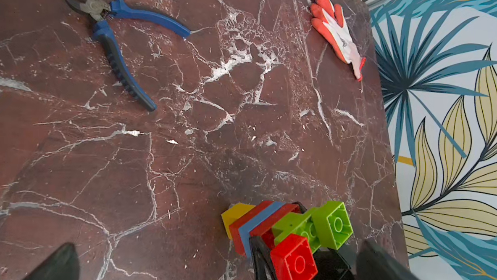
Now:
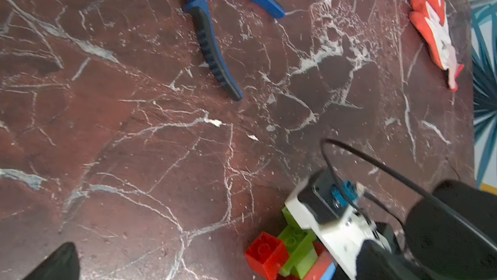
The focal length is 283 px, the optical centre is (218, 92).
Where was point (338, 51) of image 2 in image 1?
[248, 58]
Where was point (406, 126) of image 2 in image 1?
[320, 115]
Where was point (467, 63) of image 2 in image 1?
[371, 55]
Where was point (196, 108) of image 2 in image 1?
[113, 122]
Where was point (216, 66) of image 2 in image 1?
[127, 83]
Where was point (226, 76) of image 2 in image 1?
[137, 91]
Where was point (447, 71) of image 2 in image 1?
[351, 64]
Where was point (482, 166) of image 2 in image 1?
[396, 141]
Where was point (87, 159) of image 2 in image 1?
[5, 180]
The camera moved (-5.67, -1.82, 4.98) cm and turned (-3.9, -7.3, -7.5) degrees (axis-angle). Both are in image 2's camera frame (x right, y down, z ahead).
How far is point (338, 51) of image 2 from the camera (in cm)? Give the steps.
Same point in image 1: (248, 58)
Lens distortion: small
Without the rotation = (248, 58) rotated by (3.9, 7.3, 7.5) degrees = (291, 44)
Parallax in x = 291 - 338 = -47 px
Pixels from centre = 291 - 218 = 73 px
Depth = (focal length * move right - pixels from centre * move ahead) / parallax = (283 * (-5.67) - 73 * 4.98) / (-47) = (-1604.61 - 363.54) / (-47) = -1968.15 / (-47) = 41.9 cm
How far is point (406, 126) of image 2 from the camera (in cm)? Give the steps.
Same point in image 1: (320, 115)
Lens distortion: small
Without the rotation = (320, 115) rotated by (3.9, 7.3, 7.5) degrees = (359, 113)
Parallax in x = 359 - 406 = -47 px
Pixels from centre = 359 - 218 = 141 px
Depth = (focal length * move right - pixels from centre * move ahead) / parallax = (283 * (-5.67) - 141 * 4.98) / (-47) = (-1604.61 - 702.18) / (-47) = -2306.79 / (-47) = 49.1 cm
